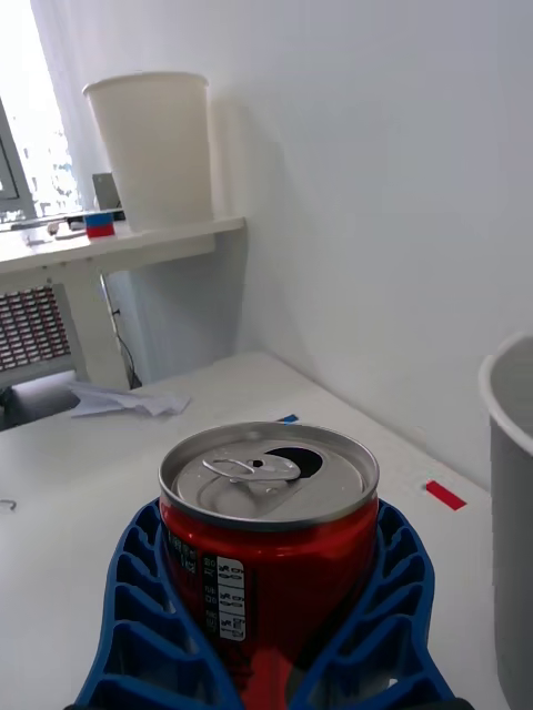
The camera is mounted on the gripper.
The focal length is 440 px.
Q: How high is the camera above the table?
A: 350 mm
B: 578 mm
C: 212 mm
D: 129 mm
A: A: 350 mm
